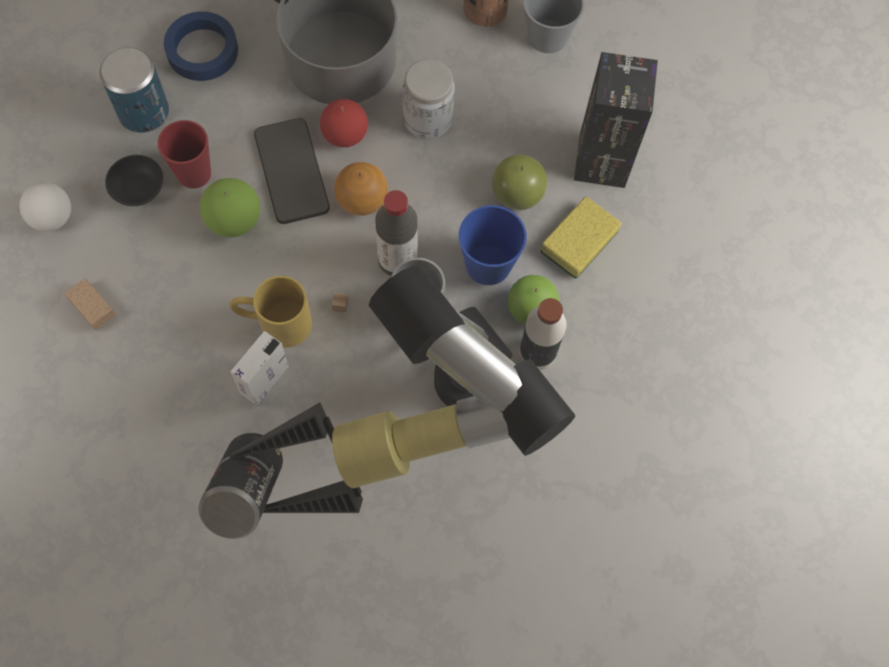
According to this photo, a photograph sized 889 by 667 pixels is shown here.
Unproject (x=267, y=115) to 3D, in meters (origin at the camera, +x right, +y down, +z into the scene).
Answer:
(-0.258, -0.317, 1.647)

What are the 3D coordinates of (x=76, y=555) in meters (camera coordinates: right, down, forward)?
(-0.459, 0.277, 1.412)

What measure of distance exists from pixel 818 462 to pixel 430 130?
0.70 m

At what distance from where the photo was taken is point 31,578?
1.40m

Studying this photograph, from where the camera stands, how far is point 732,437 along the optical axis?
58.67 inches

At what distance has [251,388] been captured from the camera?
1428 millimetres

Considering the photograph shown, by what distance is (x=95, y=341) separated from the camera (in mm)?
1515

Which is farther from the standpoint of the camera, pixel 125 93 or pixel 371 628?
pixel 125 93

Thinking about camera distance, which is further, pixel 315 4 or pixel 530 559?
pixel 315 4

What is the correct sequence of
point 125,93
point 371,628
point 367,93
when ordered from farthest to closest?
point 367,93 → point 125,93 → point 371,628

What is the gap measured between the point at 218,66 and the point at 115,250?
0.31 metres

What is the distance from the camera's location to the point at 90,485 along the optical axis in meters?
1.45

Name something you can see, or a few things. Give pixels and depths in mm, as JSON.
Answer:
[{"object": "phone", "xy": [291, 170], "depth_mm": 1606}, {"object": "can", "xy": [239, 490], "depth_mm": 1185}]

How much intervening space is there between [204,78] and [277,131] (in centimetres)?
14.2

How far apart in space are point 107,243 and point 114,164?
0.369 ft

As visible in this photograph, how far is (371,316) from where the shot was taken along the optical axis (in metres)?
1.54

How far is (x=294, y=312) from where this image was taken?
1.53 meters

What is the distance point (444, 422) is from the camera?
1.18 meters
